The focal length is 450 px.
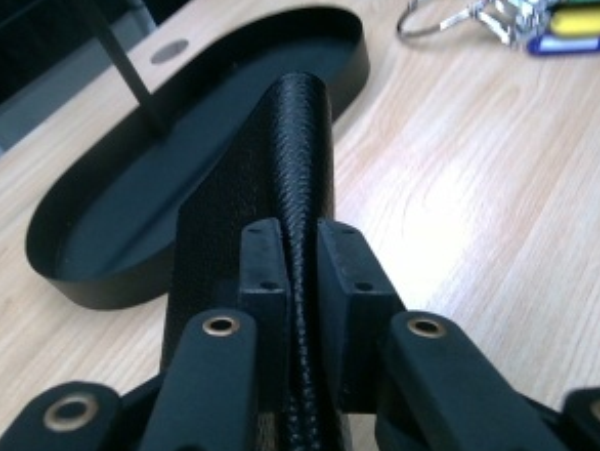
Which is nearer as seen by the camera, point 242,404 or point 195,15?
point 242,404

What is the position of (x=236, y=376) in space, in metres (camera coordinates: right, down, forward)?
(-0.009, 0.021, 0.060)

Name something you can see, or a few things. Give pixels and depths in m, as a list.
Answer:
- black textured case (271, 191): 0.142 m

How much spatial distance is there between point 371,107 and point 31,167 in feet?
1.107

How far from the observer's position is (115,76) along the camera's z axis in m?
0.509

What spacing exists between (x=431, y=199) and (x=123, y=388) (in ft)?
0.606

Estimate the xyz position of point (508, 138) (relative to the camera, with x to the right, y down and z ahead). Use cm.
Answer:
(11.1, -4.7, 25.2)

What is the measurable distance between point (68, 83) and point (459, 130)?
5.557ft

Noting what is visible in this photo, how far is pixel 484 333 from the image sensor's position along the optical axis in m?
0.185

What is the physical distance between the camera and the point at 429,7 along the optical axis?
37.6cm

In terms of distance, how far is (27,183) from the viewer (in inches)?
15.82

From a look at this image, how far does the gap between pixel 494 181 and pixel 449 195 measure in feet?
0.074

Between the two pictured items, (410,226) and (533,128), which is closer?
(410,226)

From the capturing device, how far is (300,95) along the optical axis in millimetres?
165

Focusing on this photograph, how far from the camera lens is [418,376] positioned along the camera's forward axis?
63mm

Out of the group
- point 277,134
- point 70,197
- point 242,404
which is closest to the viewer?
point 242,404

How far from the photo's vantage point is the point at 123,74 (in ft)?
1.068

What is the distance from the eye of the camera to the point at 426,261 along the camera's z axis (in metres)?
0.215
